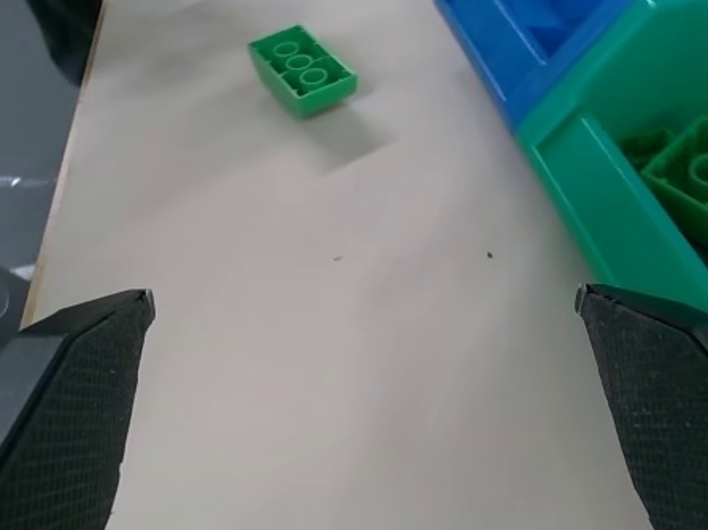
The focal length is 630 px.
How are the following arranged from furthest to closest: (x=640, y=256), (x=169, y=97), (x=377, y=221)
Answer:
1. (x=169, y=97)
2. (x=377, y=221)
3. (x=640, y=256)

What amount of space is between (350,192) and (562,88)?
0.106 metres

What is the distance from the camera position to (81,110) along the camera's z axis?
1.171 ft

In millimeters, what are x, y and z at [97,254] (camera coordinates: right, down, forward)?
(-120, -5, 289)

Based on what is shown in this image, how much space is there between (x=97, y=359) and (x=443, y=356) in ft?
0.512

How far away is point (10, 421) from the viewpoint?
0.199ft

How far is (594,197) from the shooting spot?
0.194 meters

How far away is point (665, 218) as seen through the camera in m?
0.175

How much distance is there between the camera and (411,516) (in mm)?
186

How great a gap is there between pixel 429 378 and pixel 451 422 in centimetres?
1.8

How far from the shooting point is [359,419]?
0.685 ft

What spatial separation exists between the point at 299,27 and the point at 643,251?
0.214 metres

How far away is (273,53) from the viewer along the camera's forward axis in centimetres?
31.8

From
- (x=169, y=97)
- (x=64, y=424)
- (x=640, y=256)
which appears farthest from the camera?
(x=169, y=97)

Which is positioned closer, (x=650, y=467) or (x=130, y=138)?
(x=650, y=467)

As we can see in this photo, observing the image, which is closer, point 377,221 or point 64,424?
point 64,424

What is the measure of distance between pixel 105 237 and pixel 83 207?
0.096 feet

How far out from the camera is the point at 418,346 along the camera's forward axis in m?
0.223

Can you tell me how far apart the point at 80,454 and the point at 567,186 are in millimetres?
174

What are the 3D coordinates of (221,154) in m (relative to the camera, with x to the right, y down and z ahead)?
(-0.068, -0.056, 0.317)

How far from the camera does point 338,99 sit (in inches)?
12.02

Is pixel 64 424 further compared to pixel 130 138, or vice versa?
pixel 130 138

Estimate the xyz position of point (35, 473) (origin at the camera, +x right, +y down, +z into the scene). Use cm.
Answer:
(-3.2, 2.1, 6.3)
